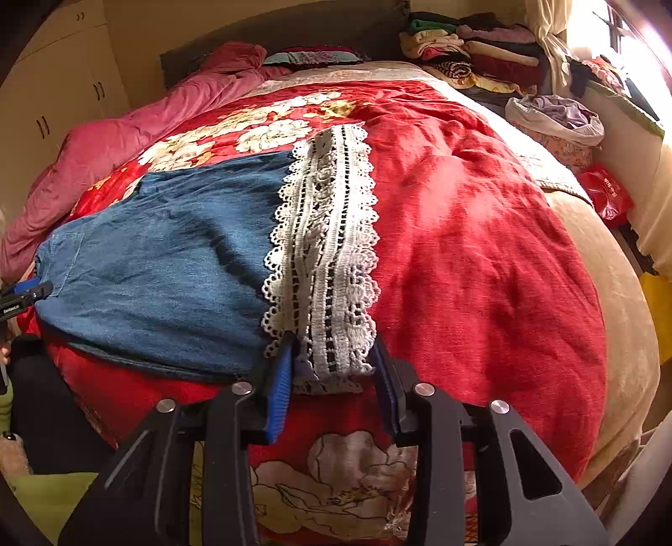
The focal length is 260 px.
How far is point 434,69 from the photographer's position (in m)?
1.06

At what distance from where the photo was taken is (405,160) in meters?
0.21

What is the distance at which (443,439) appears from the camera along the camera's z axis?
0.05 meters

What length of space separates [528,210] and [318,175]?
0.561 feet

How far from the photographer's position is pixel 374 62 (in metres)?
1.17

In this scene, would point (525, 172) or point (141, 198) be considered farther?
point (141, 198)

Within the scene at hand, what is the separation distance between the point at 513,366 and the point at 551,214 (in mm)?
141

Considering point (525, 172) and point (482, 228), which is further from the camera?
point (525, 172)

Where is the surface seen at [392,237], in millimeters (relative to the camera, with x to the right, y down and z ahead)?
(36, -23, 153)

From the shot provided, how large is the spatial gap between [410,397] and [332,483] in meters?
0.06

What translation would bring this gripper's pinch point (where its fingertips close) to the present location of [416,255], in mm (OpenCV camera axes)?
(47, -49, 17)

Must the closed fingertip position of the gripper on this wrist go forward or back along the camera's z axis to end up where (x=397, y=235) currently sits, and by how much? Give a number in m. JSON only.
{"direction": "forward", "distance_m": 0.025}

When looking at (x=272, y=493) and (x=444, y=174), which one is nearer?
(x=272, y=493)

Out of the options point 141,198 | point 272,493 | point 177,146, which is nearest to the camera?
point 272,493

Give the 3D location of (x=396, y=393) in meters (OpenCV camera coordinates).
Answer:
(0.020, 0.037, 0.074)

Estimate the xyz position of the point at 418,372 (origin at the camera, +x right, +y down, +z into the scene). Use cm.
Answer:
(3.9, 4.4, 10.9)

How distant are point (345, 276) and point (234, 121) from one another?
45.4 cm

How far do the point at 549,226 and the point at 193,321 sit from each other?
0.840 feet

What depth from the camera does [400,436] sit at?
62mm

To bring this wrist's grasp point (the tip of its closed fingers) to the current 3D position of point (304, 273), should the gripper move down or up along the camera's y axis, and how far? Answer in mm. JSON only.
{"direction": "up", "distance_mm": 38}

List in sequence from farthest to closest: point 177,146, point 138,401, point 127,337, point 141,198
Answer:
point 177,146 > point 141,198 > point 127,337 > point 138,401

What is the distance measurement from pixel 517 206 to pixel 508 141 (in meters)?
0.16

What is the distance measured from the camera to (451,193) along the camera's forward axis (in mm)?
175

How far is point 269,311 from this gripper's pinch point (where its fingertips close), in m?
0.04

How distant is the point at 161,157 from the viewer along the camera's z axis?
14.35 inches

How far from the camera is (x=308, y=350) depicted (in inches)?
4.23

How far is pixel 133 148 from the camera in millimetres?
506
